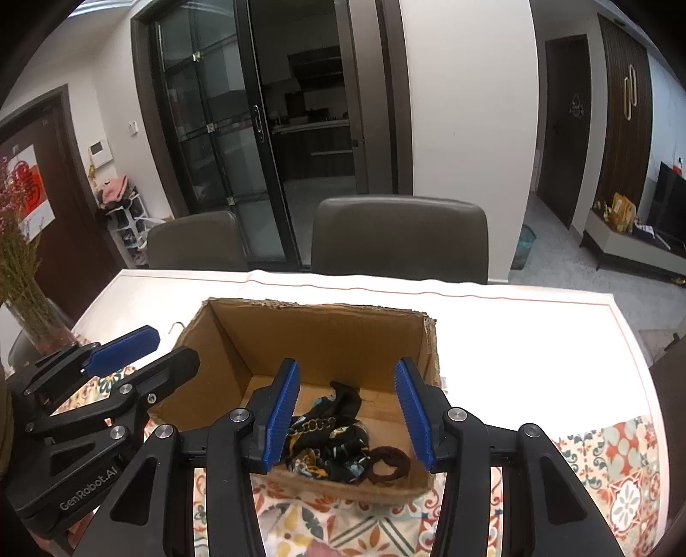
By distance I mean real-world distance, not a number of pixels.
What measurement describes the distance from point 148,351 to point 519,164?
136.2 cm

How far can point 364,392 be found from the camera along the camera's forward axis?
31.1 centimetres

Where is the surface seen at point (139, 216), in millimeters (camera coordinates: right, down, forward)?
(-1520, -579, 1425)

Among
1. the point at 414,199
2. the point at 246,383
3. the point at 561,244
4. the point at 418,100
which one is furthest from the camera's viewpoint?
the point at 561,244

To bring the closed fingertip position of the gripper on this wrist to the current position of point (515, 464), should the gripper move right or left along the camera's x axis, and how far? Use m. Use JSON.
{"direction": "right", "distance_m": 0.051}

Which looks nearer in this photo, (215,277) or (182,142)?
(215,277)

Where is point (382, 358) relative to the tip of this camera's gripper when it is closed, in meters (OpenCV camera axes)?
(0.035, 0.029, 0.135)

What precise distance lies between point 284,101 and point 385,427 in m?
3.73

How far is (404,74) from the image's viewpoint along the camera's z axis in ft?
2.57

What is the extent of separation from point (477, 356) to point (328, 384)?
21.4cm

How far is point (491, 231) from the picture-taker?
118.5cm

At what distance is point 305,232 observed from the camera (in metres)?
2.19

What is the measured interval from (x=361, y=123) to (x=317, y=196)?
164.5cm

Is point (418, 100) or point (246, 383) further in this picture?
point (418, 100)

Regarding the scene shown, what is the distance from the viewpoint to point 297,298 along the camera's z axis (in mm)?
475

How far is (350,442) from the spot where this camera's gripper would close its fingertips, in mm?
145

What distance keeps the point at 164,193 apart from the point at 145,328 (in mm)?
1818

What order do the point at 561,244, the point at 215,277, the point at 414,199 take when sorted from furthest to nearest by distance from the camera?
1. the point at 561,244
2. the point at 215,277
3. the point at 414,199

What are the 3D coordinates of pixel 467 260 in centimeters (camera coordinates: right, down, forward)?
(24.1, -7.1, 49.1)

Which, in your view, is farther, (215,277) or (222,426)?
(215,277)

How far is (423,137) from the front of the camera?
3.175 ft

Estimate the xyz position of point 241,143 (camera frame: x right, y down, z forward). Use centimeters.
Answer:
(-59.5, -85.8, 122.7)

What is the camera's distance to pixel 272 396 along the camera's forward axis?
89mm

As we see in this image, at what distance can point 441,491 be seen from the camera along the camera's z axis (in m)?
0.22

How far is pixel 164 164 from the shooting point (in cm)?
128.1

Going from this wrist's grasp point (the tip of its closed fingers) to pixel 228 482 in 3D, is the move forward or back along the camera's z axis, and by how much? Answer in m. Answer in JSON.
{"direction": "back", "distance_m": 0.081}

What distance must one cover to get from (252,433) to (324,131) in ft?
10.87
